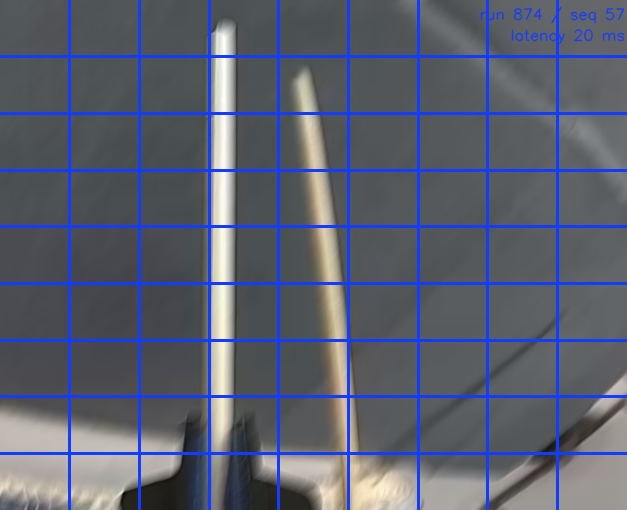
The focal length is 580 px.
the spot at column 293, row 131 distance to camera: 9.5 in
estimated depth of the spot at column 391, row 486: 20.0 in
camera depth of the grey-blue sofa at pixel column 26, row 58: 7.1 in
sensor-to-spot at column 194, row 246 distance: 10.5 in
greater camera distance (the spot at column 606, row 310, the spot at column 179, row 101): The spot at column 606, row 310
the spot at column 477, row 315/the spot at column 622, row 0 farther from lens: The spot at column 477, row 315
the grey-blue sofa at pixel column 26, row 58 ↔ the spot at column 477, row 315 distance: 12.3 in
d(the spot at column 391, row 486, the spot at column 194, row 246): 13.8 in
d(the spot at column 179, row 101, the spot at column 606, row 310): 15.7 in
